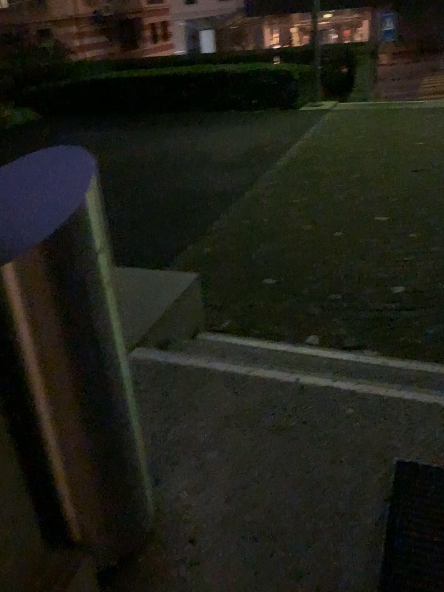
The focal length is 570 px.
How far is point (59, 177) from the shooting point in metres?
1.22

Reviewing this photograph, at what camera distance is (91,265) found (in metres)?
1.20

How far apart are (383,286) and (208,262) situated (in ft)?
4.28

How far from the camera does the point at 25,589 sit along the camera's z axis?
1.18 m

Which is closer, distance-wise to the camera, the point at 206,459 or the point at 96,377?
the point at 96,377

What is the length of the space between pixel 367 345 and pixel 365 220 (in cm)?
204

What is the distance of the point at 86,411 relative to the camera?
4.16 feet

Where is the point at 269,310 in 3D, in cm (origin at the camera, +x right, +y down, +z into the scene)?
(30, 9, 354)

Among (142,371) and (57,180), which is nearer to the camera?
(57,180)

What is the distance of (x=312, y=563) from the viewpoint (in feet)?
4.87

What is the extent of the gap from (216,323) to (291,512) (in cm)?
181

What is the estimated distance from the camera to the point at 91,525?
1.38 meters

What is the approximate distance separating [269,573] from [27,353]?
0.85 meters

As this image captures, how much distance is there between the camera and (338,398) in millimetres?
2080

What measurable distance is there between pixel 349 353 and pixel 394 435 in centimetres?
91

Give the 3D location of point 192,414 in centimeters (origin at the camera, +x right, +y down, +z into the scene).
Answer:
(-11, 43, 207)

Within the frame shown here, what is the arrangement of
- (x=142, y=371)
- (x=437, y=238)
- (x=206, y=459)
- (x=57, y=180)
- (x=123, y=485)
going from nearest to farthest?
(x=57, y=180) → (x=123, y=485) → (x=206, y=459) → (x=142, y=371) → (x=437, y=238)

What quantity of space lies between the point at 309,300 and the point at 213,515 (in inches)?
85.1

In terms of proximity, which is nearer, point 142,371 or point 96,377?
point 96,377

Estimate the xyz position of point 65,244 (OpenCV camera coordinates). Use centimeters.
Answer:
(-31, -10, 112)

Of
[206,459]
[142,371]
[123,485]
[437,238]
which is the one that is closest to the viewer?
[123,485]

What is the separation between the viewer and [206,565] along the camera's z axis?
4.94 feet

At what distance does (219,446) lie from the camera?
1.91 meters
